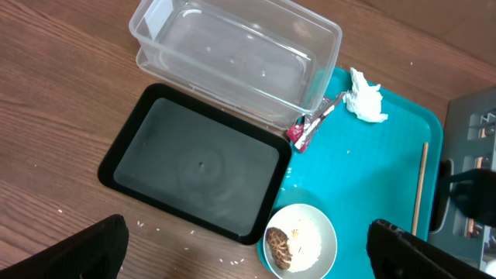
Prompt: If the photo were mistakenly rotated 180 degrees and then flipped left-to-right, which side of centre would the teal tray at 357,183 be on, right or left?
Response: right

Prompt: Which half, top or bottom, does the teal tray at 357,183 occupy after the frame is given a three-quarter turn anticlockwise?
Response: bottom

